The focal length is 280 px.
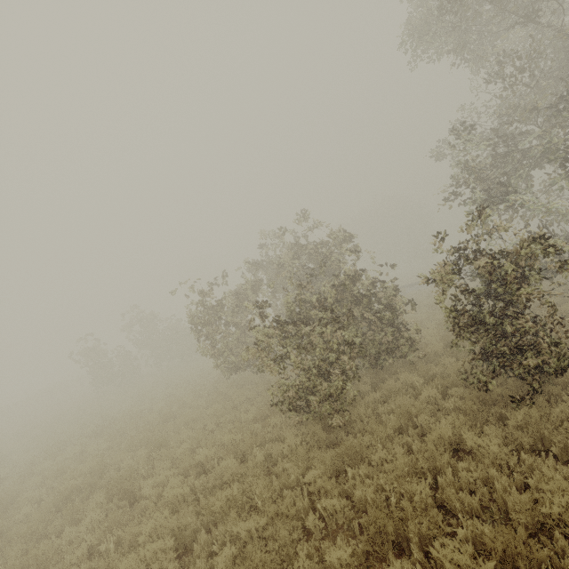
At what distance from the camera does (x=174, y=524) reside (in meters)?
5.56

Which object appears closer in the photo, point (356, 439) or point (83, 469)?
point (356, 439)

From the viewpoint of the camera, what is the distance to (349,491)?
551cm

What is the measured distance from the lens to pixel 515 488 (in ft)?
14.3

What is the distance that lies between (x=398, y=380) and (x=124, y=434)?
1247 centimetres

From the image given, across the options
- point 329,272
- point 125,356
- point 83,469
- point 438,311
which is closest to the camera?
point 83,469

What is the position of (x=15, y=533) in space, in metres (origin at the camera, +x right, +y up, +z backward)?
(-6.90, -6.40, -7.30)

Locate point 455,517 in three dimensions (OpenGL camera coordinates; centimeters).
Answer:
(272, -371, -453)

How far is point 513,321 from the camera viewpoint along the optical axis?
19.8ft

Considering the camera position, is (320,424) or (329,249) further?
(329,249)

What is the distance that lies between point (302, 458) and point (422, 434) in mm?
2932

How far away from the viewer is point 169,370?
26.6 metres

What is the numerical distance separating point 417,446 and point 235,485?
157 inches

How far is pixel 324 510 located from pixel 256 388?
8.02 metres

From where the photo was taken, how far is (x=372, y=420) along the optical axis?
7.14 meters

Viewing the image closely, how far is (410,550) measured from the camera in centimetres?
419

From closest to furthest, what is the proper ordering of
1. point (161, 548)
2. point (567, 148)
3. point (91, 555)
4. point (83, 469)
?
point (161, 548)
point (91, 555)
point (567, 148)
point (83, 469)

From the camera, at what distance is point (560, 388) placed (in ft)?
21.1

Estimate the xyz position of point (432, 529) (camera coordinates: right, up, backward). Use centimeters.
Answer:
(218, -362, -420)

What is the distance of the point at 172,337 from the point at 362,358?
23.3m

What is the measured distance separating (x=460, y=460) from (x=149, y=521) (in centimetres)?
669

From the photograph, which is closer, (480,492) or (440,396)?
(480,492)

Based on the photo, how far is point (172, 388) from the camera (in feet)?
63.4
